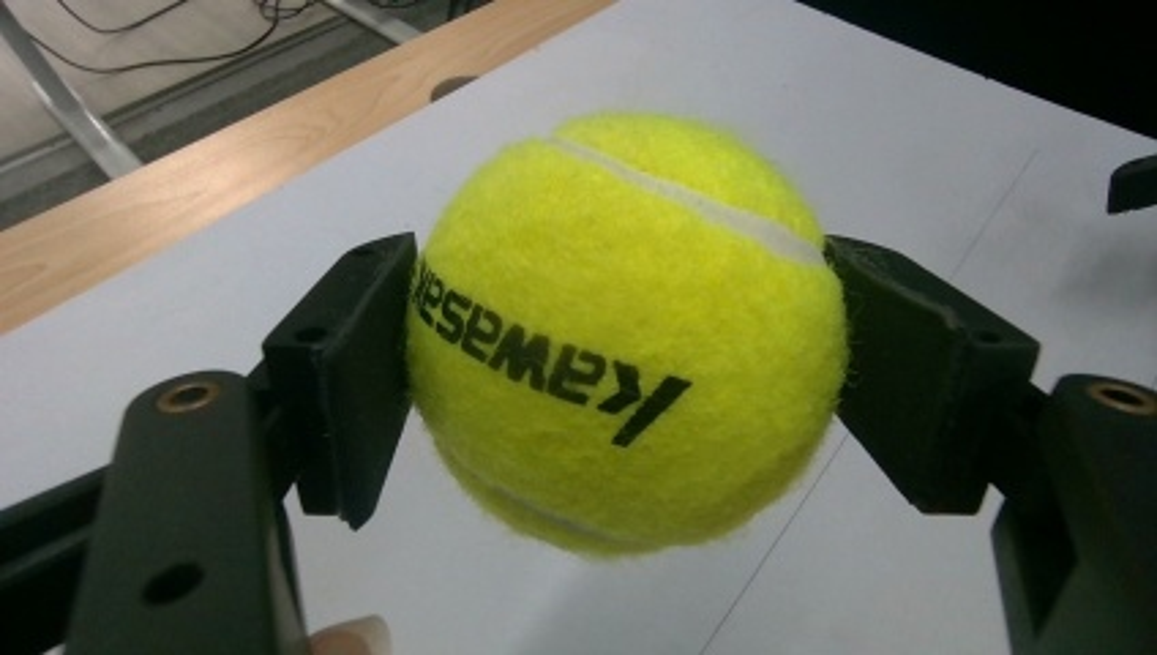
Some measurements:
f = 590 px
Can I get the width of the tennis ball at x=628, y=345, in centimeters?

6.8 cm

